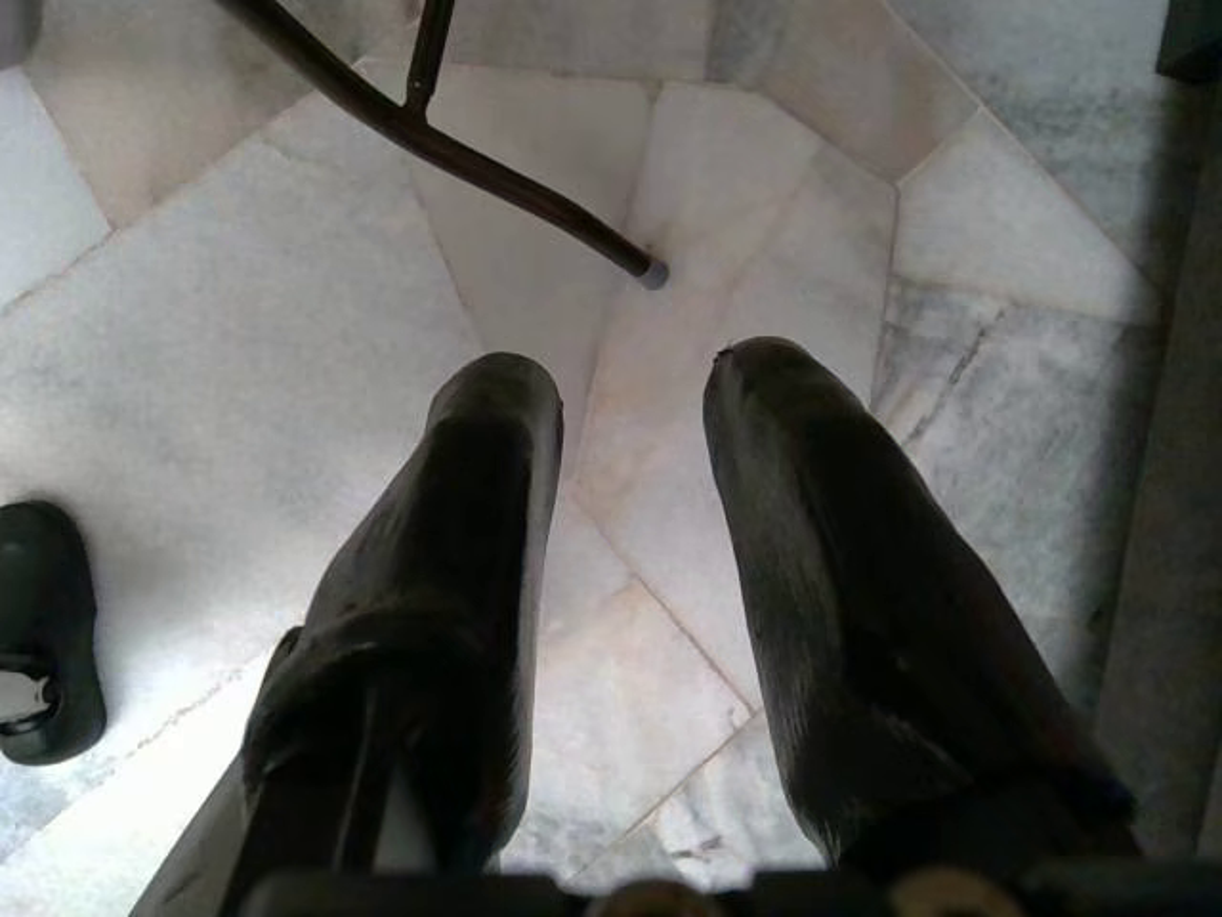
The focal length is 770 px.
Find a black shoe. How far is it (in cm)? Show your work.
Location: (39, 633)
Endpoints: (53, 505), (53, 763)
Apparent size = 763 − 505 = 258 px
Real size ≈ 19.2 cm
Distance = focal length × real size / apparent size = 770 × 19.2 / 258 = 57.3 cm
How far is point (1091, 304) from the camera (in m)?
0.704
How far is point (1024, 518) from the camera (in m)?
0.701
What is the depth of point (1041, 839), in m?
0.072
